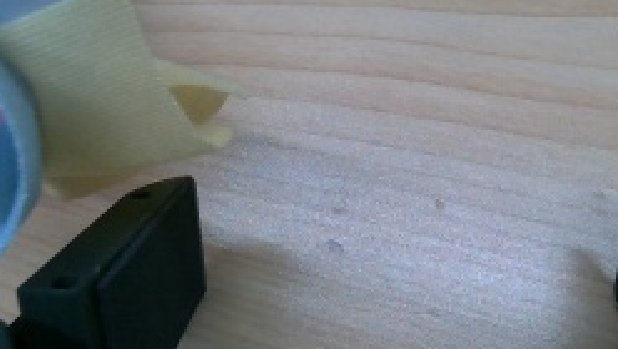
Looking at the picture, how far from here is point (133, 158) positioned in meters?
0.07

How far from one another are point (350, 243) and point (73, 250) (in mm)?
52

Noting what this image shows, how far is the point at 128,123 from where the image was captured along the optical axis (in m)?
0.07

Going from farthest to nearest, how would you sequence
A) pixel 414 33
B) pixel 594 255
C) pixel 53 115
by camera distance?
pixel 414 33
pixel 594 255
pixel 53 115

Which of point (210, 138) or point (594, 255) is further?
point (594, 255)

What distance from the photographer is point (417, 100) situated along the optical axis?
120 mm

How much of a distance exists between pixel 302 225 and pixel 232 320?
0.02m

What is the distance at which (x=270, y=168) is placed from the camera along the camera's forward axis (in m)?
0.12

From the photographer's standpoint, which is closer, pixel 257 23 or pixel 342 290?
pixel 342 290

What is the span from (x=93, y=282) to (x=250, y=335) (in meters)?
0.04

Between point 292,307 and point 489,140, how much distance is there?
0.05m

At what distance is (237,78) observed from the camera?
127mm

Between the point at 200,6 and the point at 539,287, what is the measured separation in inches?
4.07

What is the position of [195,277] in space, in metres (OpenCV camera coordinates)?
(-0.019, 0.018, 0.096)

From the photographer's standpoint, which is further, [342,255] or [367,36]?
[367,36]

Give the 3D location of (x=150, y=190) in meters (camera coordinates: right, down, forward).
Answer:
(-0.024, 0.003, 0.085)

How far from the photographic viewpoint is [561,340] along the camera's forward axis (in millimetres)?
92

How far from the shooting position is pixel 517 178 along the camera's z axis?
10.8cm

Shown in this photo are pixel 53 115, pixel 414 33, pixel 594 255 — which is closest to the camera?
pixel 53 115

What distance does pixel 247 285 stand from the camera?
0.10 metres

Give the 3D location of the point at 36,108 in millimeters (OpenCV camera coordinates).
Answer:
(-31, -7, 65)

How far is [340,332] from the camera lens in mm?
97

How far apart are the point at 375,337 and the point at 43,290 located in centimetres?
5.6
